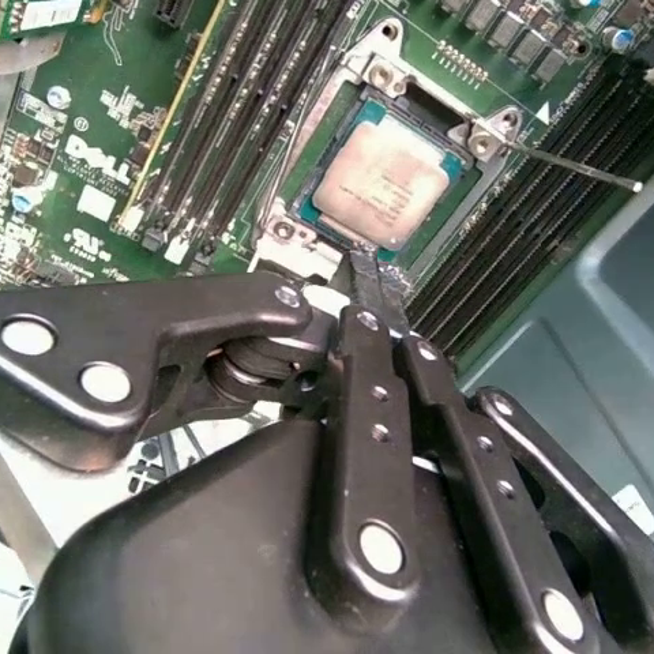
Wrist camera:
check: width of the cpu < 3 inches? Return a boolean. true
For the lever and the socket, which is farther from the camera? the socket
